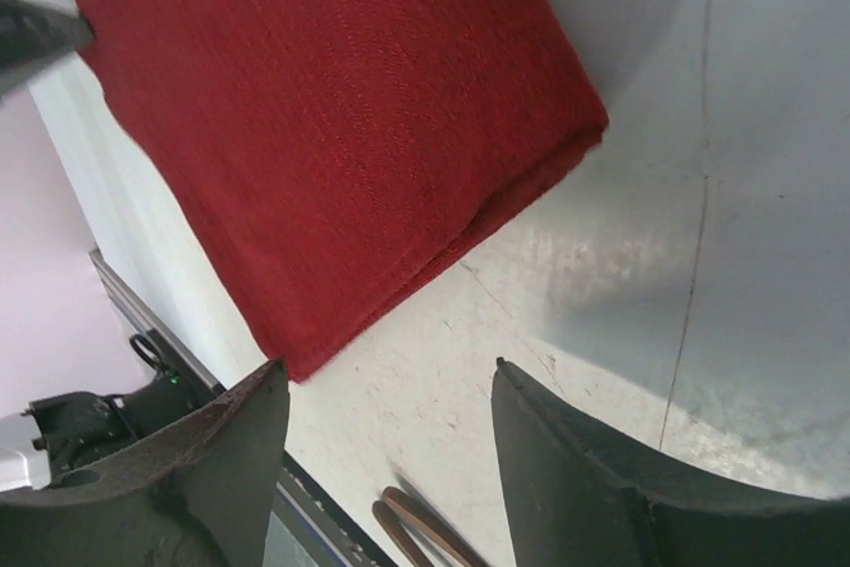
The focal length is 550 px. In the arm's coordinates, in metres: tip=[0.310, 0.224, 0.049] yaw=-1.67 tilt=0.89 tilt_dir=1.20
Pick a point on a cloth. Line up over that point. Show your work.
Cloth: pixel (355, 128)
Spot straight below the gripper: (484, 311)
Error right in the picture ≈ -0.055 m
Error up in the picture ≈ 0.043 m
Picture right, in the arm's axes = (cos(yaw), sin(yaw)) = (cos(-1.67), sin(-1.67)) = (-0.099, -0.995)
Picture up, in the arm's axes = (-sin(yaw), cos(yaw)) = (0.995, -0.099)
Move = error right * picture right + error up * picture up = -0.055 * (-0.099, -0.995) + 0.043 * (0.995, -0.099) = (0.048, 0.050) m
New position = tip + move = (0.310, 0.224) + (0.048, 0.050) = (0.358, 0.274) m
Length of the move = sqrt(0.048^2 + 0.050^2) = 0.069 m
Already lined up (within 0.02 m)? 0.069 >= 0.02, so no
